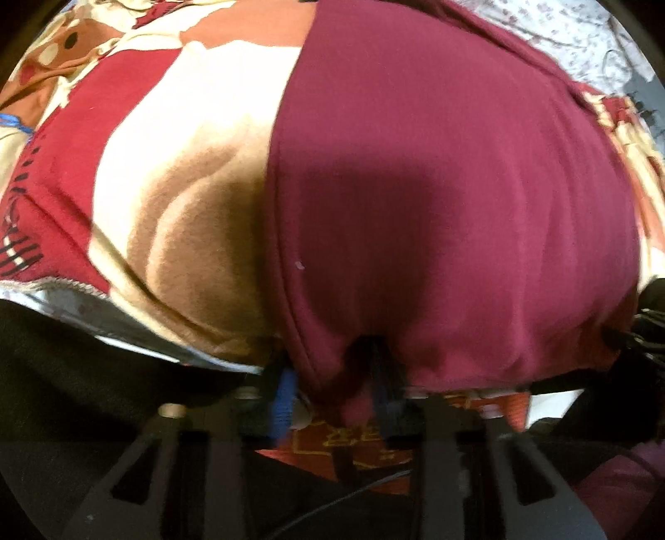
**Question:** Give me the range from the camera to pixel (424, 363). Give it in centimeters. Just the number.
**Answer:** 11.3

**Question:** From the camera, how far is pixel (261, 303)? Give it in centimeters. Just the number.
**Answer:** 10.0

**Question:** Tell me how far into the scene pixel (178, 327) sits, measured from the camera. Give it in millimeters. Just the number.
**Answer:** 101

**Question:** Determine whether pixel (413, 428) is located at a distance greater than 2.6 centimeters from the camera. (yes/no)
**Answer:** yes

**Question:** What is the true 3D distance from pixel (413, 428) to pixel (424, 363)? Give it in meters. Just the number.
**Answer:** 0.055

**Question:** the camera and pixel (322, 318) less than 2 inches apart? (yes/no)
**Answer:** no

